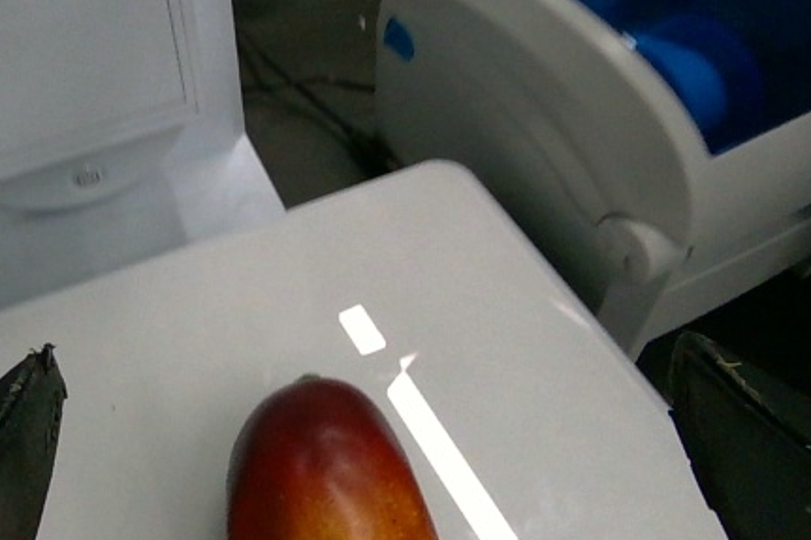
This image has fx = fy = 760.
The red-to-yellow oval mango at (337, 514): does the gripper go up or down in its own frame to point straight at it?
Down.
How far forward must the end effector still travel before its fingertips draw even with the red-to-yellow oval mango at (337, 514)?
2.3 in.
